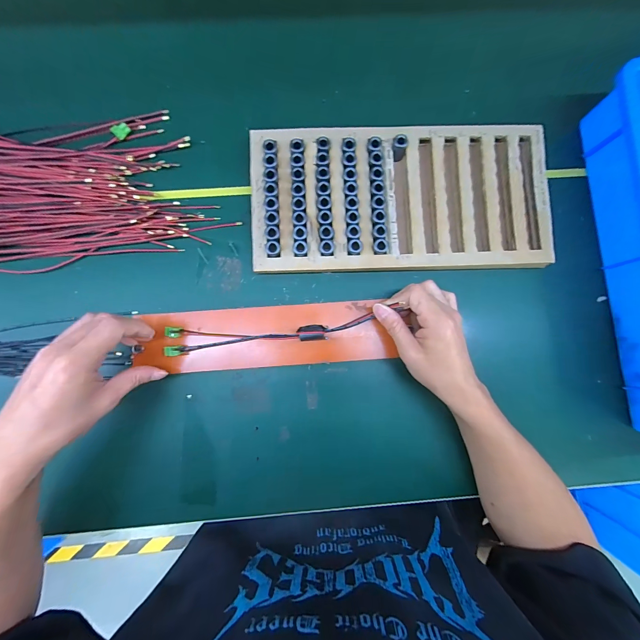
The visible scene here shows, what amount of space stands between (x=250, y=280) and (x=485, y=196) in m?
0.302

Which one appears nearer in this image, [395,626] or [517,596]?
[395,626]

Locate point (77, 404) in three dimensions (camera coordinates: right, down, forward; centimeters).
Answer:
(-21.0, 7.3, 26.6)

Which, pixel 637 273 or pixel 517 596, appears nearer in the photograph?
pixel 517 596

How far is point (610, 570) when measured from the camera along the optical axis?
294 mm

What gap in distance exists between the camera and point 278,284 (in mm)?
382

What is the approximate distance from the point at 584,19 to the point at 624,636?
67.2cm

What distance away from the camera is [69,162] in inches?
14.56

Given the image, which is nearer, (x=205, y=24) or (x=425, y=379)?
(x=425, y=379)

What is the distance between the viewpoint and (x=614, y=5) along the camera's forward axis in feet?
1.334

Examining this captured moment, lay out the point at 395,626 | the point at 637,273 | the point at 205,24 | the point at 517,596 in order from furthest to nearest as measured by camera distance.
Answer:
1. the point at 205,24
2. the point at 637,273
3. the point at 517,596
4. the point at 395,626

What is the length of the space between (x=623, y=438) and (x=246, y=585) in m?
0.428

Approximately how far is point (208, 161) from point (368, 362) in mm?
322

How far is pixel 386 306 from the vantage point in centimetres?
33.8

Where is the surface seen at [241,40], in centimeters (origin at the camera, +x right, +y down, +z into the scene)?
(-10.0, -35.5, 39.2)

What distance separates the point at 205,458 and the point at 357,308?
0.252 metres

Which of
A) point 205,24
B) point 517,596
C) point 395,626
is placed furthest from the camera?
point 205,24

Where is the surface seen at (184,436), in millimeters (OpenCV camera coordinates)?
(-160, 138, 364)

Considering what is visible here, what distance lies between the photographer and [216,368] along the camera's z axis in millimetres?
357

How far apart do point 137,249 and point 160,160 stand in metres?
0.117

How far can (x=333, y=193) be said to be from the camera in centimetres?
36.6

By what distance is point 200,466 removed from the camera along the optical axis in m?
0.361

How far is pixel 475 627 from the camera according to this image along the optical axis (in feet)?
0.779
